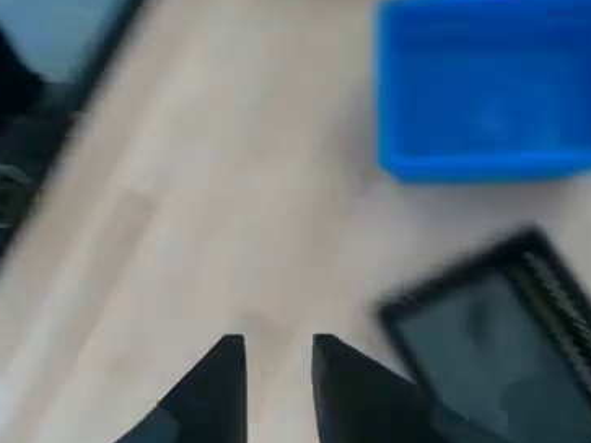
Determine the lateral and vertical displacement of the end effector required to align it with the blue basket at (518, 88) in the gripper's own frame. [mm] 197 millimeters right / 48 millimeters up
how far ahead of the gripper tips is the blue basket along its axis
[mm] Around 305 millimeters
